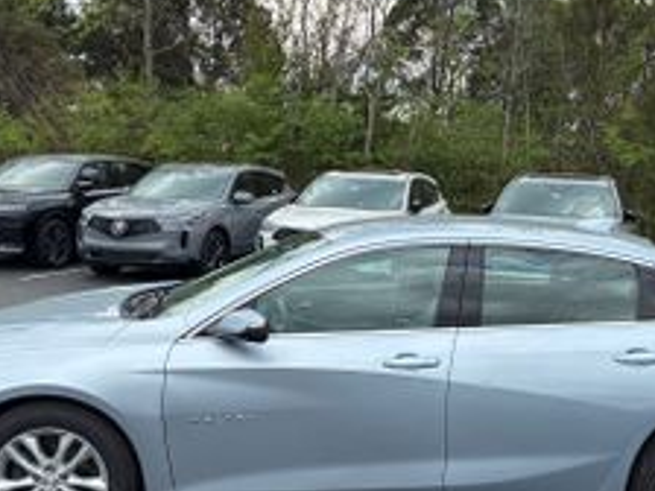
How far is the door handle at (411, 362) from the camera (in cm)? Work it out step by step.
Edges: (382, 362), (440, 362)
True size ≈ 23.8 cm
Size in the image = 440 - 382 = 58 px
Focal length ≈ 880 px
Distance from the camera = focal length * true size / size in the image = 880 * 23.8 / 58 = 361.1 cm
